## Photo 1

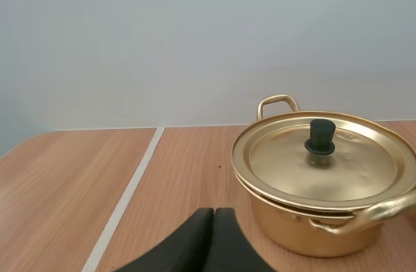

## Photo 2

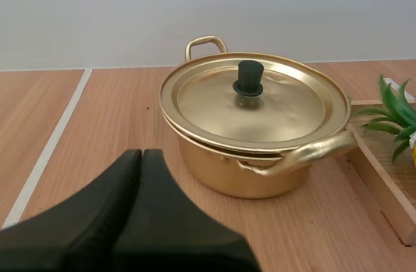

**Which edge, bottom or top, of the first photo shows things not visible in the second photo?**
top

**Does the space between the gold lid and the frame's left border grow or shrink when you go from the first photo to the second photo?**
shrink

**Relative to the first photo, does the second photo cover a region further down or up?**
down

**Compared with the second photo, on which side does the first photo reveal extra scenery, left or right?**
left

